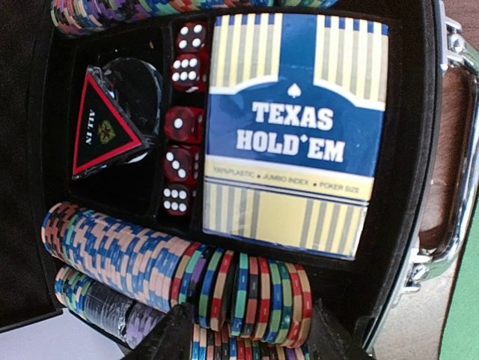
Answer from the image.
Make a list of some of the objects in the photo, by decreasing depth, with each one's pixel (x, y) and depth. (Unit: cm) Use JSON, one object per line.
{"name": "red dice", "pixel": [177, 198], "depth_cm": 11.3}
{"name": "poker chip", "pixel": [210, 334], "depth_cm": 11.0}
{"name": "red dice", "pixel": [181, 163], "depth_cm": 10.9}
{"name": "poker chip", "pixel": [203, 343], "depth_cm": 10.7}
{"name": "poker chip", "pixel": [225, 346], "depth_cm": 10.6}
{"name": "red dice", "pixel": [184, 124], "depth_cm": 10.5}
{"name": "red dice", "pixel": [188, 71], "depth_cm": 10.0}
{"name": "poker chip", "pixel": [182, 267], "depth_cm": 9.8}
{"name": "red dice", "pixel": [191, 37], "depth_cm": 9.6}
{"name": "poker chip", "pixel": [211, 274], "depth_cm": 9.6}
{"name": "black poker case", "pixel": [358, 291], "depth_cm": 9.3}
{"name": "poker chip", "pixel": [240, 287], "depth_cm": 9.1}
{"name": "poker chip", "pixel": [220, 301], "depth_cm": 9.1}
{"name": "poker chip", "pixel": [292, 336], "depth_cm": 8.8}
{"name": "poker chip", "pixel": [264, 304], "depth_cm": 8.7}
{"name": "poker chip", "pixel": [287, 312], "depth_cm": 8.7}
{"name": "poker chip", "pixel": [249, 321], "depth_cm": 8.7}
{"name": "poker chip", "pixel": [272, 329], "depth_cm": 8.6}

